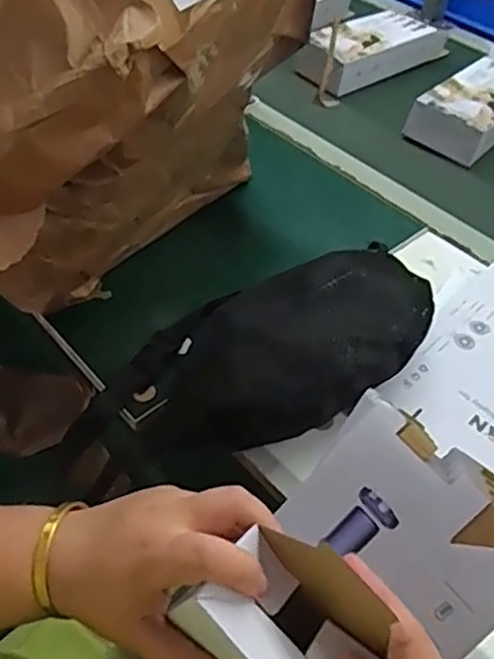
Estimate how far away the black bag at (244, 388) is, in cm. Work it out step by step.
Opposite edges: (57, 448), (431, 296)
Real span ≈ 34.4 cm
Apparent span = √((431 − 57)² + (448 − 296)²) = 404 px
Focal length ≈ 650 px
Depth = focal length × real span ÷ apparent span = 650 × 34.4 ÷ 404 = 55.3 cm
